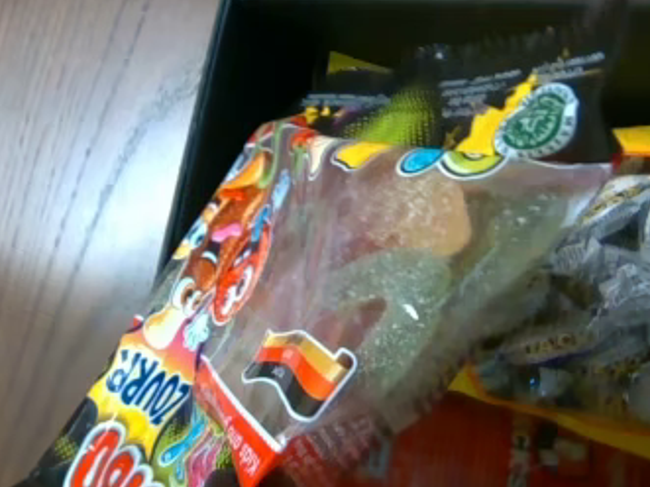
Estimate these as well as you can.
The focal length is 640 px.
Which one is closer to the lens, pixel (531,379) or pixel (18,152), in this image?
pixel (531,379)
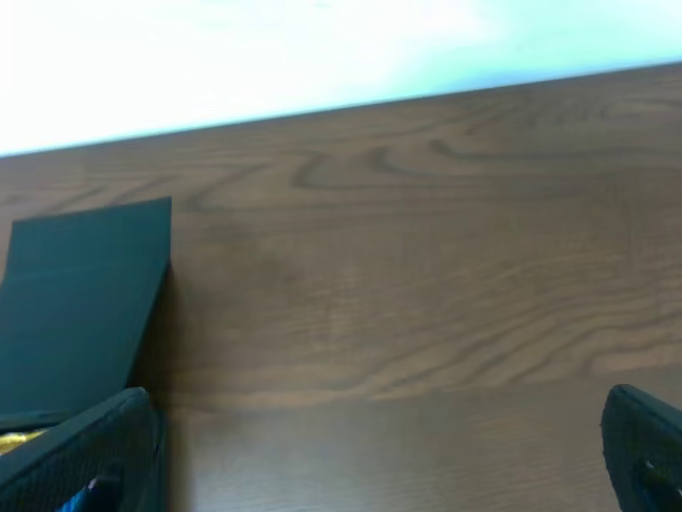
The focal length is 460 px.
Which one is closer to the lens, pixel (588,289) or pixel (551,94), in this image?
pixel (588,289)
